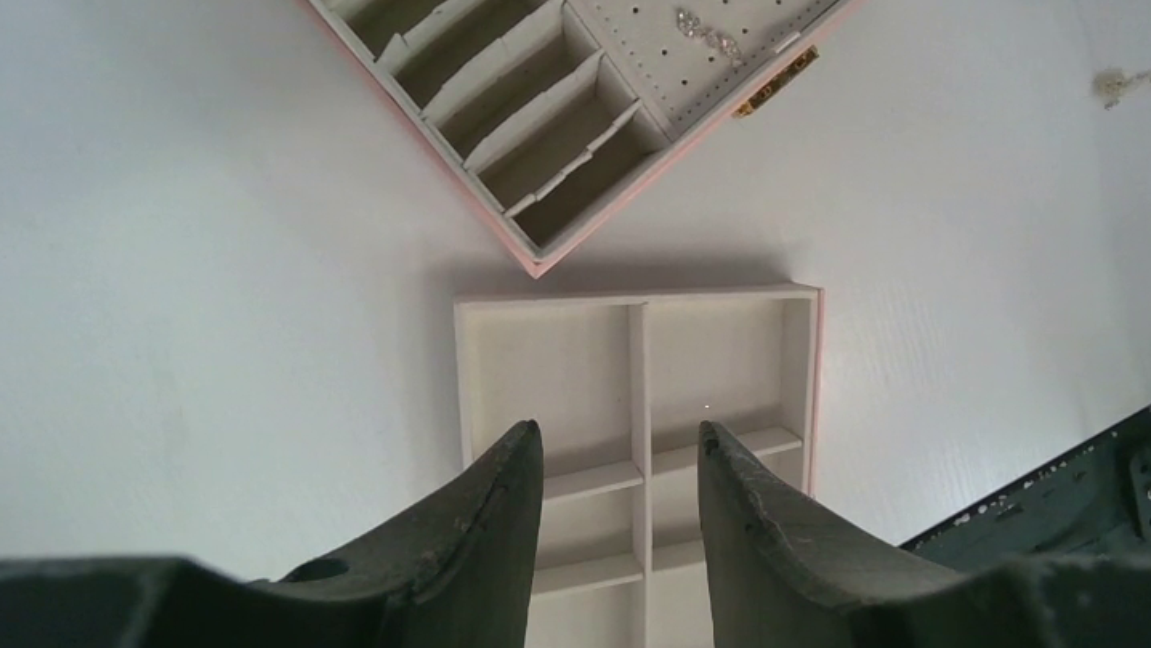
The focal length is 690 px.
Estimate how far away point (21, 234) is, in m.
0.261
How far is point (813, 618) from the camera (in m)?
0.055
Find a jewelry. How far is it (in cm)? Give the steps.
Pixel: (694, 31)
Opposite edges: (677, 16), (740, 56)
Span in the image = √((740 − 677)² + (56 − 16)²) = 75 px
True span ≈ 2.6 cm
Depth = focal length × true span / span in the image = 690 × 2.6 / 75 = 23.9 cm
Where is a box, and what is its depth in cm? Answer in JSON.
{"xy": [544, 72], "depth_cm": 24.0}
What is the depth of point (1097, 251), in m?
0.393
